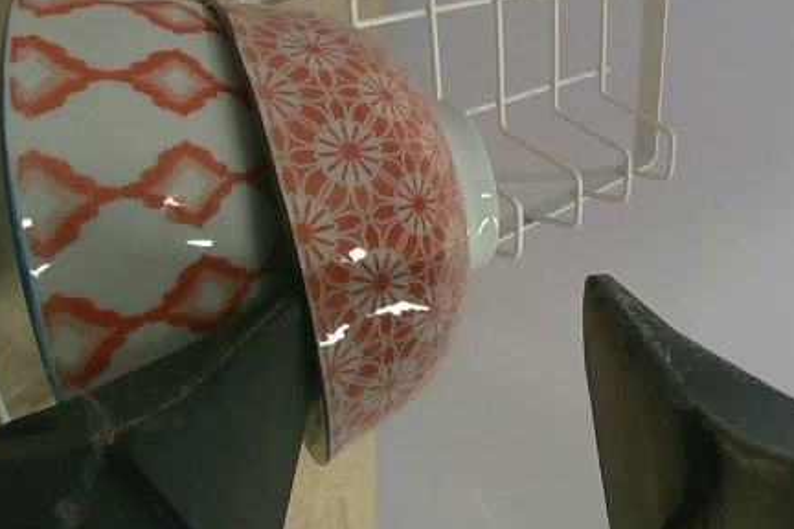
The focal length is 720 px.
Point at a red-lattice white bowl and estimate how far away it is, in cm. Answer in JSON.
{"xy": [361, 155], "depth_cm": 14.0}
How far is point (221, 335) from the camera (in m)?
0.11
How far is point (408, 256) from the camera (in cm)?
13.8
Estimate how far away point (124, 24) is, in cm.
13.4
